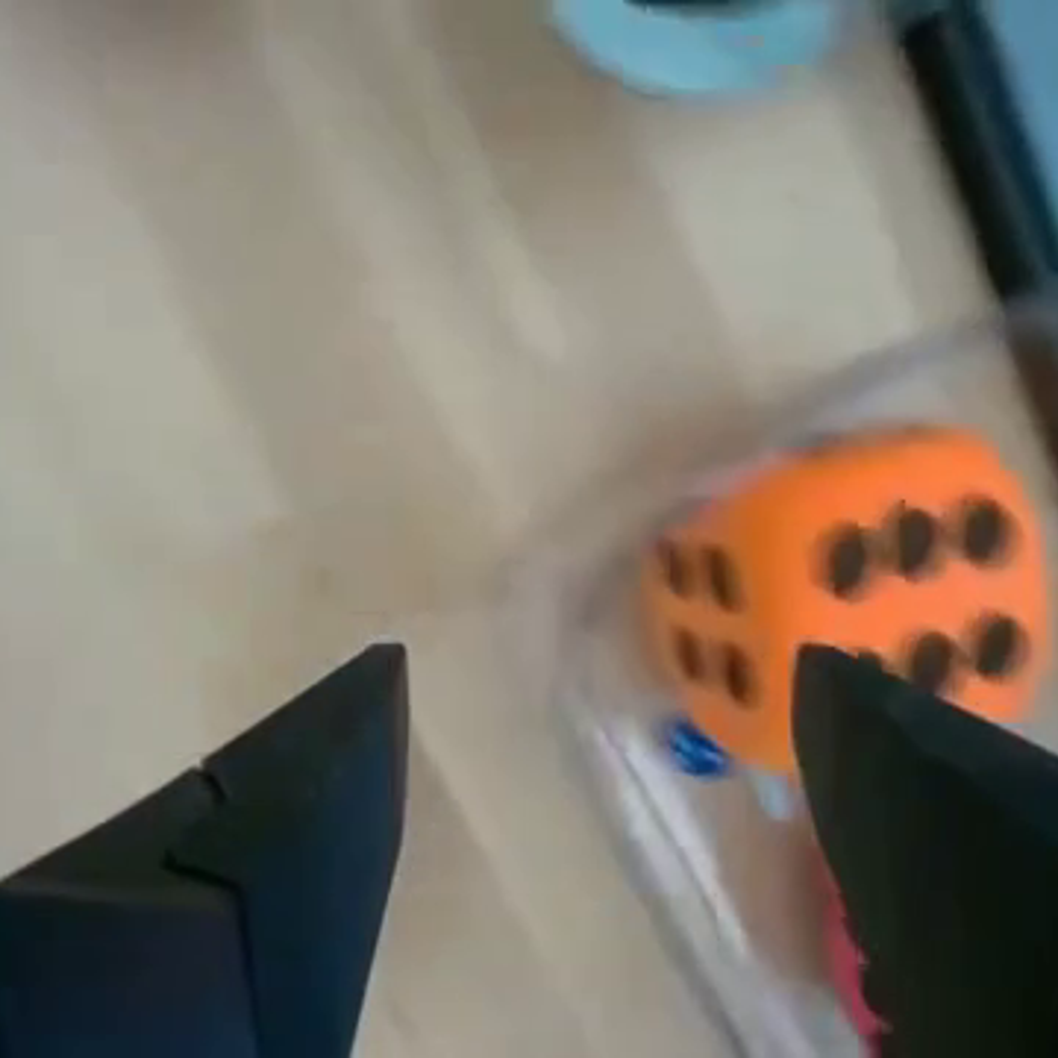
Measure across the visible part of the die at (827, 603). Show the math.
Real span ≈ 11.4 cm
Edges: (647, 647), (1041, 552)
Apparent span = √((1041 - 647)² + (647 - 552)²) = 405 px
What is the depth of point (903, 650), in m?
0.228
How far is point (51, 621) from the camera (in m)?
0.252
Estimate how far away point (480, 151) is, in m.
0.276
